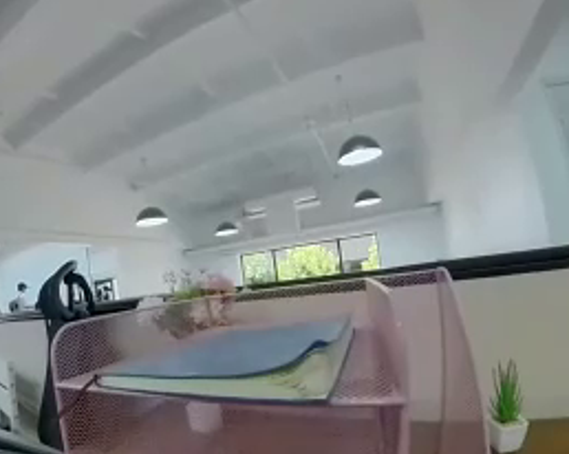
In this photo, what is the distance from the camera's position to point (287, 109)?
5.00 metres

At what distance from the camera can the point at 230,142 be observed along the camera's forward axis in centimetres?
550.0

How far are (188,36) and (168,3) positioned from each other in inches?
18.46

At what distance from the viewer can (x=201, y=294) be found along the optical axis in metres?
0.60

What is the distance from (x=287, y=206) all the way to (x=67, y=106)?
4.16 m

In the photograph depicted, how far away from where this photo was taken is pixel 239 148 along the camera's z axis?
216.34 inches

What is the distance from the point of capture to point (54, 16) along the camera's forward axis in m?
2.45

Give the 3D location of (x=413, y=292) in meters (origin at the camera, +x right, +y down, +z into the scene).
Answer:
(0.244, 0.112, 0.661)

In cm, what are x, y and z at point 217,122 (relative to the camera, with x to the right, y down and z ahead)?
(-89.3, -154.0, 490.9)

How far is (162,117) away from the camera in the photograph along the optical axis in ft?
14.93

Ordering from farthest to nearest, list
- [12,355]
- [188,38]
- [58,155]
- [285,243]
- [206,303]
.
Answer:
1. [285,243]
2. [58,155]
3. [188,38]
4. [12,355]
5. [206,303]

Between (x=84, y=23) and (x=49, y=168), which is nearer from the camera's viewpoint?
(x=84, y=23)

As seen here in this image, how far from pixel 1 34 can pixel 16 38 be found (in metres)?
0.36

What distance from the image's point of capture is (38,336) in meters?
0.98

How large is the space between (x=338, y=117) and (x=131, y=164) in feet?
11.01

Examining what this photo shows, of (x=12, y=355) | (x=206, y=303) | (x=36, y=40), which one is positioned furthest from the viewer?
(x=36, y=40)

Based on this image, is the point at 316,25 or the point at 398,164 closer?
the point at 316,25

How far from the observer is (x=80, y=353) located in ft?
0.70

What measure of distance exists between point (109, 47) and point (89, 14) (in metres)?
0.52

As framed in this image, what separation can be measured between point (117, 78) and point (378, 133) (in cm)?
408.5

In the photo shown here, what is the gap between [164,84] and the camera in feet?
13.03

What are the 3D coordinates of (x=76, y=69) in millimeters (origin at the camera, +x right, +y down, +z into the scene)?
(-2131, -1924, 3206)

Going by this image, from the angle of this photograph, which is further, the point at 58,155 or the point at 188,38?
the point at 58,155
